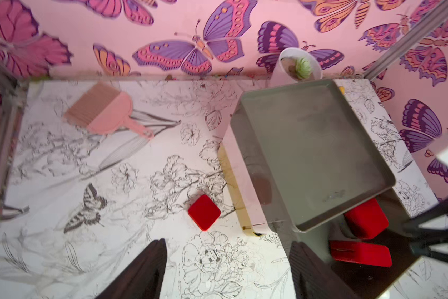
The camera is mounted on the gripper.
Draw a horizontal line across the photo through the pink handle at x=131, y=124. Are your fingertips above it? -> No
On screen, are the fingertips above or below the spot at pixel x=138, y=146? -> Below
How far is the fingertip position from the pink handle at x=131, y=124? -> Approximately 17.2 in
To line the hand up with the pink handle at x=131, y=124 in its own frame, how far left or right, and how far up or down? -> 9.6 in left and 2.3 in down
